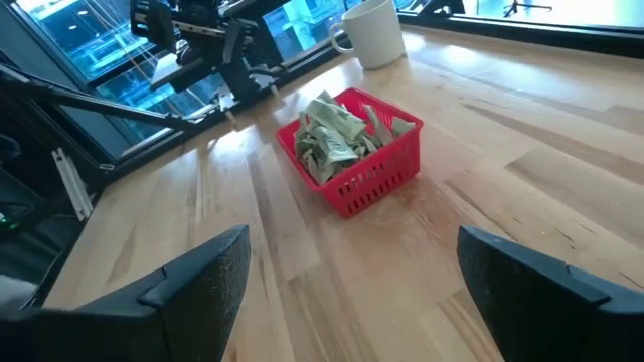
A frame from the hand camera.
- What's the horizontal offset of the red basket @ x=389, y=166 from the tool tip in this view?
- 4.5 centimeters right
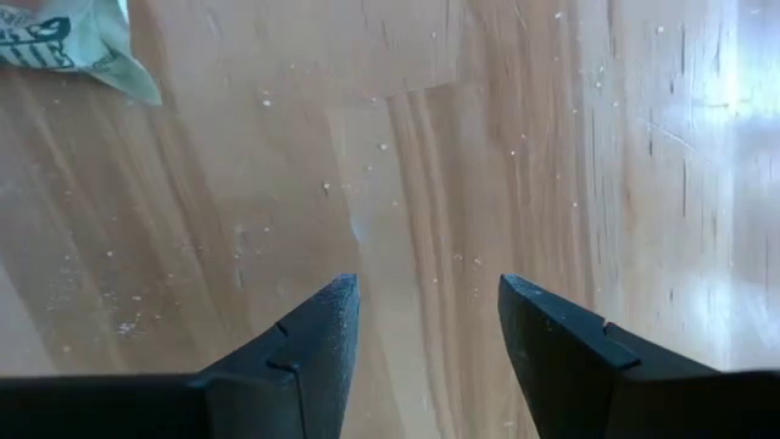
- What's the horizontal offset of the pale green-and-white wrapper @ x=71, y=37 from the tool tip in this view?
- 8.5 centimeters left
